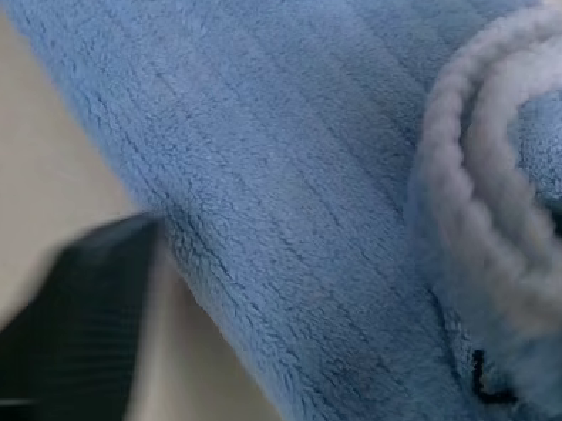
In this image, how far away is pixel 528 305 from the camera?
73mm

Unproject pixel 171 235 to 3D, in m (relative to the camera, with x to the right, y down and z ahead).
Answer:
(-0.020, 0.004, 0.104)

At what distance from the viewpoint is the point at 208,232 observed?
103 millimetres

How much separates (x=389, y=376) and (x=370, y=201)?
3.0 centimetres

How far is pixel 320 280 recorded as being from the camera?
95mm

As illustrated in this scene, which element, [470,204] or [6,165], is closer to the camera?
[470,204]

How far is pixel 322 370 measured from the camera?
0.296 ft

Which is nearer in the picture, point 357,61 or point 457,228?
point 457,228

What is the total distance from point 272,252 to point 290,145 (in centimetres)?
2.1

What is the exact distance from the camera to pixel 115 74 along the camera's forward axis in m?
0.11

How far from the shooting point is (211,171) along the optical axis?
10.7cm

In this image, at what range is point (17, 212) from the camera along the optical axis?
4.47 inches

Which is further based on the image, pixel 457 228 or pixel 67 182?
pixel 67 182

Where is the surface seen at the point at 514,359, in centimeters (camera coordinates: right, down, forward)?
(3.2, 2.1, 7.7)

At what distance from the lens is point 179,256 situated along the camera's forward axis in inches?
4.07

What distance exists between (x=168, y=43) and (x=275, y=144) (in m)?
0.03

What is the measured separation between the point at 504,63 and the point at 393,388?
0.06m

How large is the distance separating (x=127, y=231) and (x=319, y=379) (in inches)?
1.49

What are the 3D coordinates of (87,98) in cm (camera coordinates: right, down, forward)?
(-3.9, -2.3, 11.4)

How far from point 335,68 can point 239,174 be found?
1.22 inches

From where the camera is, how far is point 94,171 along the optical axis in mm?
112
